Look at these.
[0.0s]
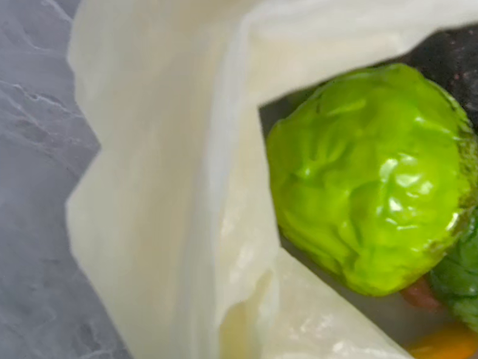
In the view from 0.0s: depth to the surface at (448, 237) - 5.1 inches.
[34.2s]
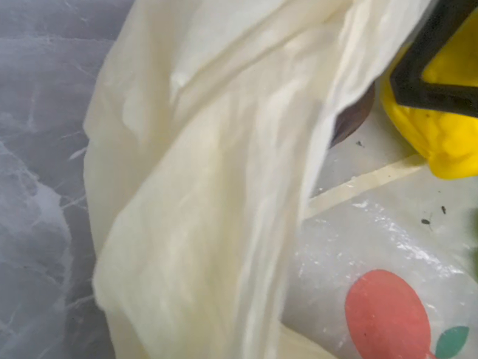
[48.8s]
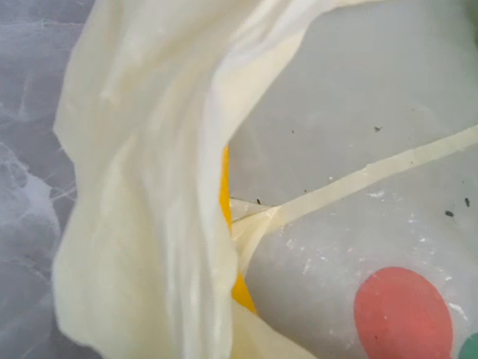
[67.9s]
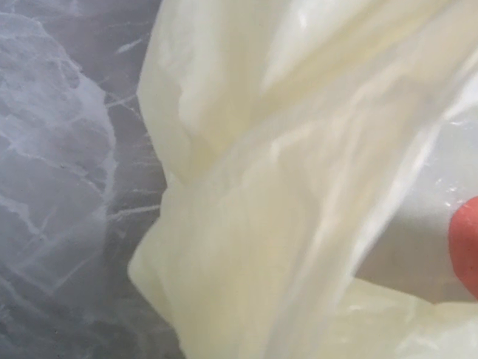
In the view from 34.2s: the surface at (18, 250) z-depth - 6.6 inches.
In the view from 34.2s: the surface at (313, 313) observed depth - 7.3 inches.
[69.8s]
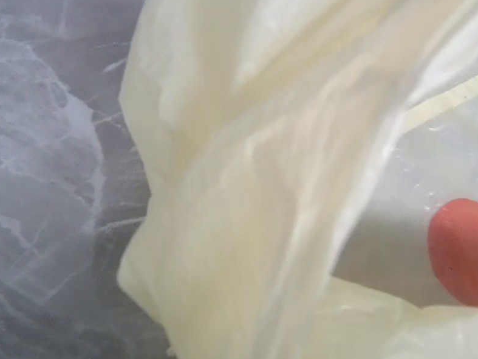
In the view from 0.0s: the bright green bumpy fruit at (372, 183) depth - 4.7 inches.
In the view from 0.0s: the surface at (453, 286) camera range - 5.8 inches.
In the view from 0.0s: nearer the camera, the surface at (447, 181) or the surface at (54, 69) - The surface at (447, 181).
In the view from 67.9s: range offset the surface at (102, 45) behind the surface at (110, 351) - 1.1 inches.
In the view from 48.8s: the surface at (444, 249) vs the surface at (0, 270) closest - The surface at (0, 270).
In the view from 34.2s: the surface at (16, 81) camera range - 7.7 inches.
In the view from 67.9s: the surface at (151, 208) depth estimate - 5.7 inches.
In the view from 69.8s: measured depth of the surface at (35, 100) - 6.1 inches.
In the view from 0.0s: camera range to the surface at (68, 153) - 6.5 inches.
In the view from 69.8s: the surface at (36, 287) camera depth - 5.4 inches.
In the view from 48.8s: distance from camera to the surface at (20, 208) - 6.6 inches.
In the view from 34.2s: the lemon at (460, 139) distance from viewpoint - 6.6 inches.
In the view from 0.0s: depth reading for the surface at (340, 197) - 4.8 inches.
